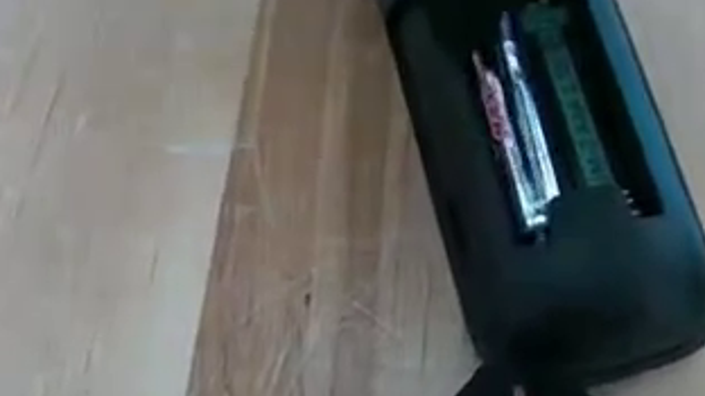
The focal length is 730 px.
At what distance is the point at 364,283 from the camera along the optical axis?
0.469 ft

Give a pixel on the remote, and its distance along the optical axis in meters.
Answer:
[568,184], 0.117 meters

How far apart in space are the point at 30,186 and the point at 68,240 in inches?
0.62

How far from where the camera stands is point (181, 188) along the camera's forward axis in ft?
0.51

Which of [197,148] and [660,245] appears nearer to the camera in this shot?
[660,245]

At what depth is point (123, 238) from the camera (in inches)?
6.10

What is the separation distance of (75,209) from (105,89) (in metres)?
0.03

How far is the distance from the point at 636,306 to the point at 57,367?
0.370 ft

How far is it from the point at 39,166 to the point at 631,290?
122 millimetres

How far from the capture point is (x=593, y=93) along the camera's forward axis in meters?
0.12

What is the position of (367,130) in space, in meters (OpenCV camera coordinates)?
(0.004, -0.014, 0.157)

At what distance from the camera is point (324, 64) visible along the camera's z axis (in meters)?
0.17

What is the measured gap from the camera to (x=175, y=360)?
5.91 inches

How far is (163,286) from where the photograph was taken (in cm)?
15.3

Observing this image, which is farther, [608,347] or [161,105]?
[161,105]

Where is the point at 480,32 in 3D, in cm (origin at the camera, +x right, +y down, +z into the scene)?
(2.2, -2.7, 12.4)

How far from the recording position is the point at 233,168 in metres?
0.16
